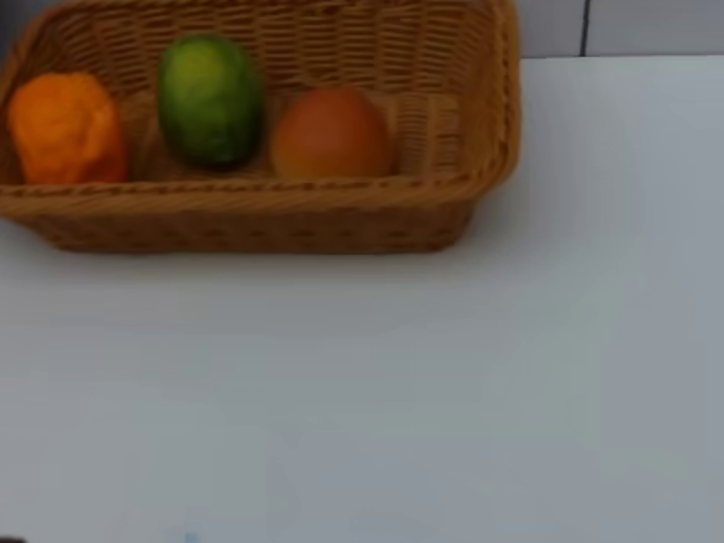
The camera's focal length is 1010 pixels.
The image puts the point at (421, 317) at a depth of 51.4 cm.
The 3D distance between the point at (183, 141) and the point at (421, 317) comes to 17.4 cm.
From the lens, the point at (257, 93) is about 58.2 cm away.
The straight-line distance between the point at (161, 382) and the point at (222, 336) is 4.0 cm.
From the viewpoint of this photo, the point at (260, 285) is 54.1 cm away.
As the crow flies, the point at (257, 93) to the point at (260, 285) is 11.6 cm.
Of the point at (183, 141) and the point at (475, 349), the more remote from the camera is the point at (183, 141).
